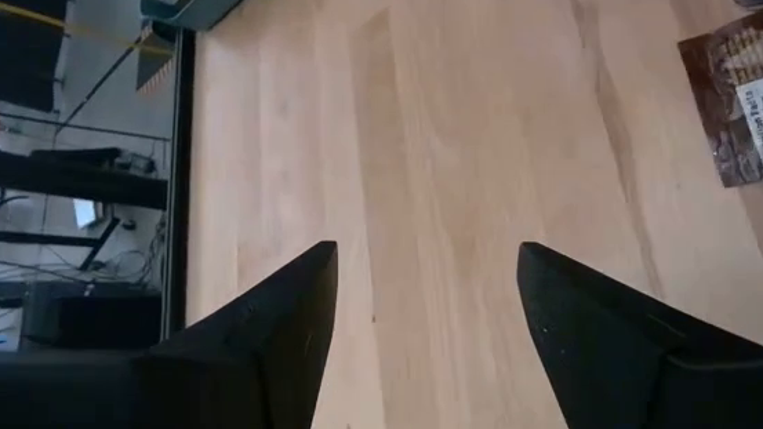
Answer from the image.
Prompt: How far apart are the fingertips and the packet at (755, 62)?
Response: About 205 mm

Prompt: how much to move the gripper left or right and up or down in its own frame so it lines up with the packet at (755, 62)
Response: 162 mm right and 41 mm up

